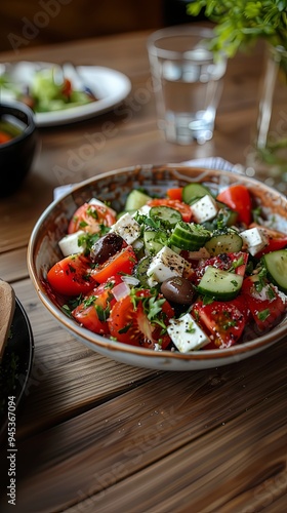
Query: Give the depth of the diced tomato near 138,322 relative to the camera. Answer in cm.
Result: 61.5 centimetres.
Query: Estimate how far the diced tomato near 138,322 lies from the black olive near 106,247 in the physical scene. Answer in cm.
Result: 8.5 centimetres.
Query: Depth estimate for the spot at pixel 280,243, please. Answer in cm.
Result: 70.7 centimetres.
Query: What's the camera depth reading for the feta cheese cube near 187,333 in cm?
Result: 60.2 centimetres.
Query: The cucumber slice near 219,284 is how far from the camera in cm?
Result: 62.9 centimetres.
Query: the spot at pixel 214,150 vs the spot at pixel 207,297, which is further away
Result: The spot at pixel 214,150.
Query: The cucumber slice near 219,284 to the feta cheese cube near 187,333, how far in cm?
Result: 5.3 centimetres.
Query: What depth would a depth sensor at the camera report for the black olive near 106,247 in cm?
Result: 67.0 centimetres.
